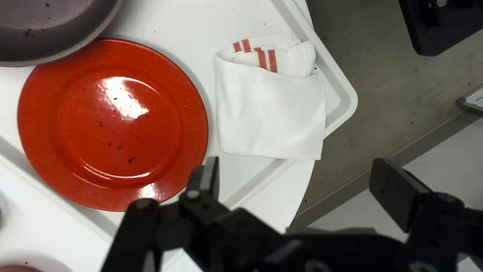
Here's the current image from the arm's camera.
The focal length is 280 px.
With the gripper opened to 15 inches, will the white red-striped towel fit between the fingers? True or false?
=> true
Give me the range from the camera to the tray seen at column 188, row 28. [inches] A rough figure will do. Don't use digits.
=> fifteen inches
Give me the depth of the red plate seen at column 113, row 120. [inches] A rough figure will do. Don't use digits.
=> sixteen inches
